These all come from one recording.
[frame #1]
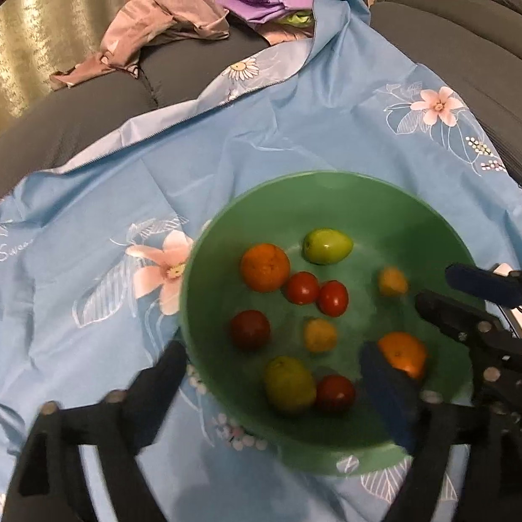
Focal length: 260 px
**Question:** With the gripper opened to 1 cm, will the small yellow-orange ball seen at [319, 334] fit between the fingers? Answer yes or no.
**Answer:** no

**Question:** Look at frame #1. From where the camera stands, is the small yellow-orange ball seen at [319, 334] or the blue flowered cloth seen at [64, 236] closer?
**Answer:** the small yellow-orange ball

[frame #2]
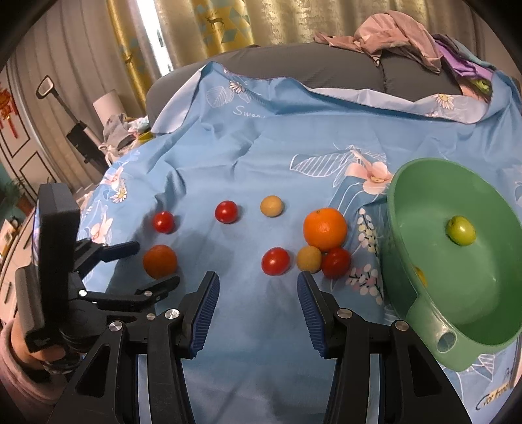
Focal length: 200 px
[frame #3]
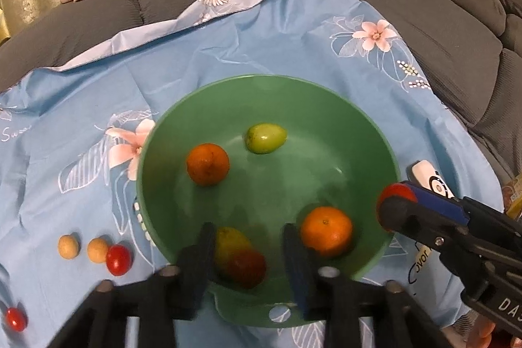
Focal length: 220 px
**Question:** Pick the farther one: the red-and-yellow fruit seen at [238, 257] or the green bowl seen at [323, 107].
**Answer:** the green bowl

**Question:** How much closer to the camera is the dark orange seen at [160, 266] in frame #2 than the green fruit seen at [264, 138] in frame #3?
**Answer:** 3.5 cm

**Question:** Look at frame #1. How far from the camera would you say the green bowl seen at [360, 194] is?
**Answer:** 20.7 cm

